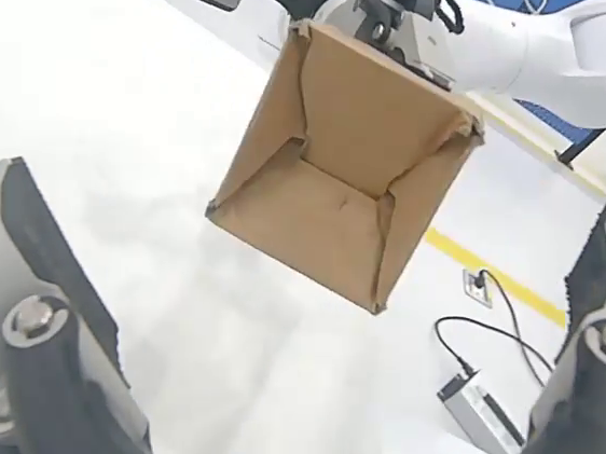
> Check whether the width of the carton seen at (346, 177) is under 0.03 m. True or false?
false
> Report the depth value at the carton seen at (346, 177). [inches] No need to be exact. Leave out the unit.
8
